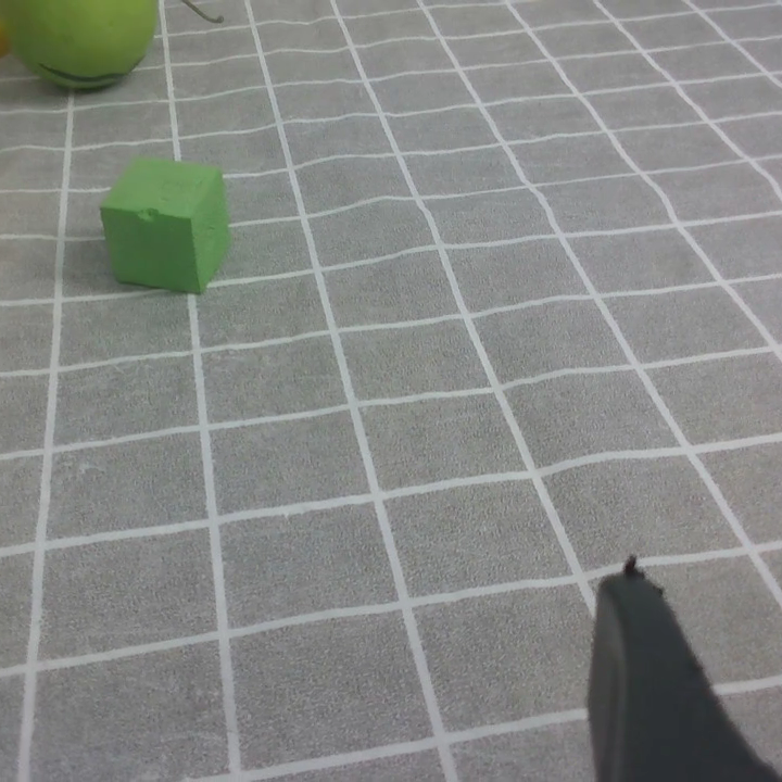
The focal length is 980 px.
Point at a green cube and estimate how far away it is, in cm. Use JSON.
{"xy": [163, 210], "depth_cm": 34.2}
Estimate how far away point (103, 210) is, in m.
0.344
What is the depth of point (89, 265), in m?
0.383
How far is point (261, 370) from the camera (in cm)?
33.4
